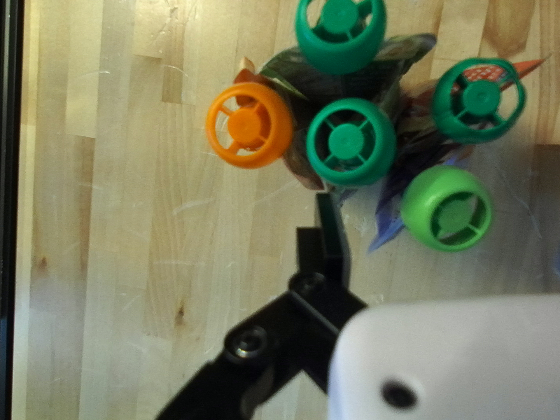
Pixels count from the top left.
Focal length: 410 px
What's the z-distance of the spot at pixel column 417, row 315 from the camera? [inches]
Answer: The camera is 3.0 in from the spot at pixel column 417, row 315.
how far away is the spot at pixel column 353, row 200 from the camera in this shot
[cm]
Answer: Its depth is about 30.2 cm.
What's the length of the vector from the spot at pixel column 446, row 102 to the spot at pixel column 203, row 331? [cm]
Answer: Approximately 27.3 cm.
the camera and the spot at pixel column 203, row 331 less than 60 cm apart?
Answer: yes
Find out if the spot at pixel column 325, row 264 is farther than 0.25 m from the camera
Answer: no
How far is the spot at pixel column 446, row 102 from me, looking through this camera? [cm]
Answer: Around 14.5 cm.
